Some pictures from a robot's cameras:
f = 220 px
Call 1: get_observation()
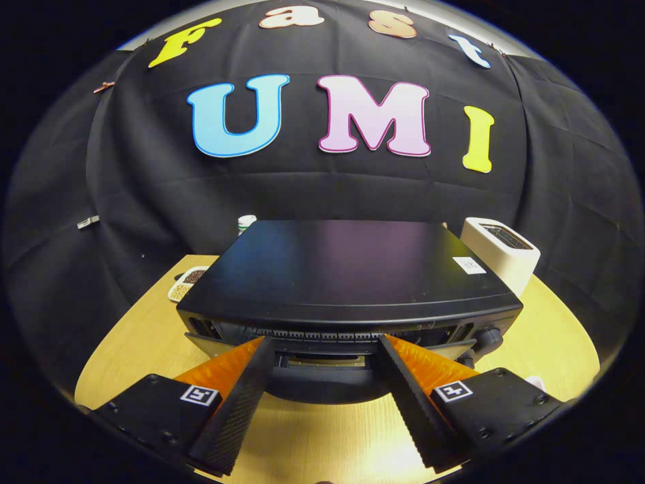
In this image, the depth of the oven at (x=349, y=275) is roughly 19.7 cm.
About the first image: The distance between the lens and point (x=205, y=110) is 50.8 cm.
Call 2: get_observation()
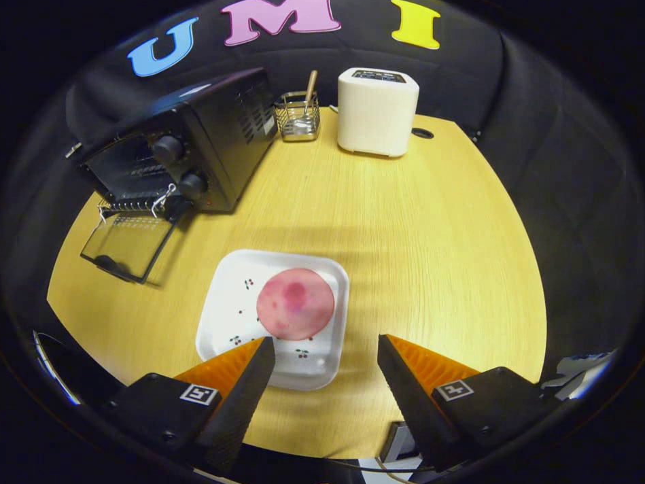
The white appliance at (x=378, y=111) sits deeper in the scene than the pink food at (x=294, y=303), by 5.1 cm.
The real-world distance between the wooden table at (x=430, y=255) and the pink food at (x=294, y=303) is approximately 17.6 cm.
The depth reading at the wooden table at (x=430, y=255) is 25.4 cm.
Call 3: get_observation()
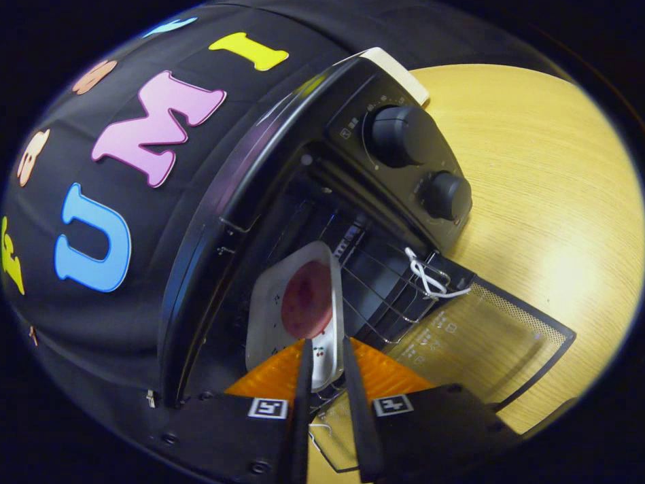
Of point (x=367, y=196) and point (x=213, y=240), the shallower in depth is point (x=213, y=240).
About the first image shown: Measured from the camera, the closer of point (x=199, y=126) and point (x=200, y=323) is point (x=200, y=323).
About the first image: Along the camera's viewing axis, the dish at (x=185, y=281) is 48.8 cm out.
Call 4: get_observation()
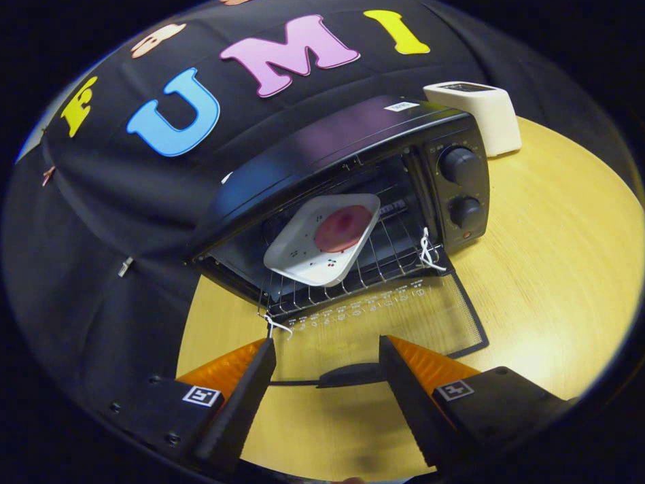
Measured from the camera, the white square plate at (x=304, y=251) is 27.8 cm away.
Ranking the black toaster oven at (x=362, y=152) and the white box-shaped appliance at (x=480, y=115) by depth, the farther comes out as the white box-shaped appliance.
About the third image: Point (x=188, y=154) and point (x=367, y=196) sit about 59.3 cm from each other.
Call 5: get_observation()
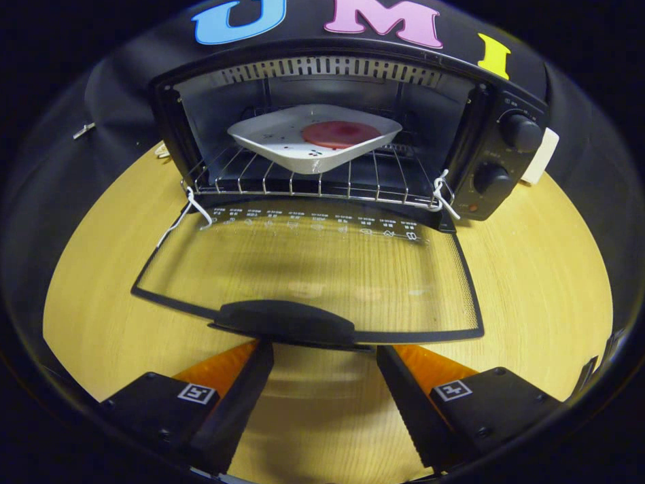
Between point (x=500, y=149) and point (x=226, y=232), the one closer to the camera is point (x=500, y=149).
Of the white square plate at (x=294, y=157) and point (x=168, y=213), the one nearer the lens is the white square plate at (x=294, y=157).
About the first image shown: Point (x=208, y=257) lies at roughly 65.3 cm from the camera.
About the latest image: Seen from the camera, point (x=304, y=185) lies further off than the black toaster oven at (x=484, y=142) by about 7.5 cm.
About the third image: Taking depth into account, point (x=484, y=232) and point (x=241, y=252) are 21.3 cm apart.
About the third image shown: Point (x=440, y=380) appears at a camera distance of 14.4 cm.
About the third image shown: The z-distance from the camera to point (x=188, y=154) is 48.6 cm.
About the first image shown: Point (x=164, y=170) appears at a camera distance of 56.6 cm.
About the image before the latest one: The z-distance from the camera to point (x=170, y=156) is 57.2 cm.
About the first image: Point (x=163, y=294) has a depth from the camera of 45.1 cm.
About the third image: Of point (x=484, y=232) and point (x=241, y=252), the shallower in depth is point (x=241, y=252).
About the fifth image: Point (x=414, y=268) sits 19.3 cm from the camera.
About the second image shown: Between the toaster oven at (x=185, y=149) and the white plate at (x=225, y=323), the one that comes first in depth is the toaster oven.
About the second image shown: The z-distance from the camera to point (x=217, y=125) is 21.2 cm.
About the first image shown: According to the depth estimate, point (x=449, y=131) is 57.7 cm from the camera.
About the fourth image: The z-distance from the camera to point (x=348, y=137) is 17.8 cm.
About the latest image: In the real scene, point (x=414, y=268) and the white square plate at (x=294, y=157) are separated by 15.1 cm, point to point.
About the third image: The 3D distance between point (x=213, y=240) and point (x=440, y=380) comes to 22.0 cm.
